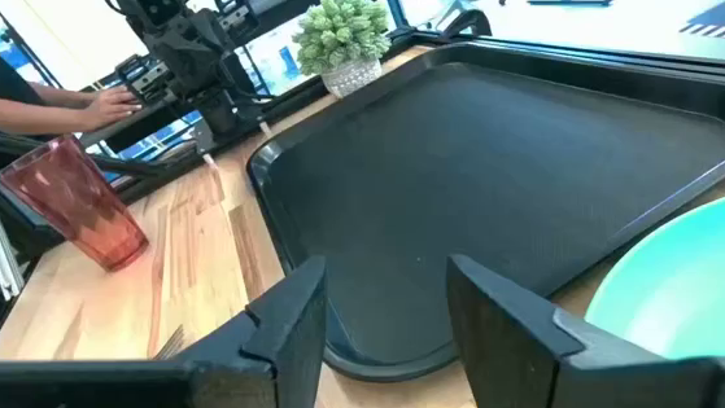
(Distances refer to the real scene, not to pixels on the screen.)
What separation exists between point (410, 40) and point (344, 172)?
394mm

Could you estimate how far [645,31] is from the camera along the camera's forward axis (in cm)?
227.8

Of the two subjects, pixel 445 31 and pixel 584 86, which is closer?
pixel 584 86

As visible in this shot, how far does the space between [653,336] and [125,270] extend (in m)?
0.525

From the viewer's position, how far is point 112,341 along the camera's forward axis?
0.399m

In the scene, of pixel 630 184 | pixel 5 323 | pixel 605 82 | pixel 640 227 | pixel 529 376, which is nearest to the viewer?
pixel 529 376

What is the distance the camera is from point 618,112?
37.1 centimetres

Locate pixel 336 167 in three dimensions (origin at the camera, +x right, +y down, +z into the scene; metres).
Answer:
(-0.031, -0.043, 0.498)

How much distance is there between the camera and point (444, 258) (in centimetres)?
31.5

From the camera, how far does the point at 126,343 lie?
386 millimetres

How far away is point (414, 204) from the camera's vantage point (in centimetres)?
38.3

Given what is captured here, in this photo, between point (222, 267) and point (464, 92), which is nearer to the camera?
point (222, 267)

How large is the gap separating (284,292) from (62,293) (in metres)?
0.578

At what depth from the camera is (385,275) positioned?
12.79 inches

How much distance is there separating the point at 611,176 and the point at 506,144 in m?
0.105

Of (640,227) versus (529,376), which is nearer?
(529,376)

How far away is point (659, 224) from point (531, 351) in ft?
0.767

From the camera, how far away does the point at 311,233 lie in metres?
0.408

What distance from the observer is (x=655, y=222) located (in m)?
0.248

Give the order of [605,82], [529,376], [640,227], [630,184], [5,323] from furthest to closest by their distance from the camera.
[5,323] → [605,82] → [630,184] → [640,227] → [529,376]

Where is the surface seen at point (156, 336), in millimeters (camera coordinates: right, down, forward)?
(-189, 121, 379)

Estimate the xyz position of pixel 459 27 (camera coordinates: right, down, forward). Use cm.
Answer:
(15.1, -27.4, 65.4)

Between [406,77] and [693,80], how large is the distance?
1.200 feet
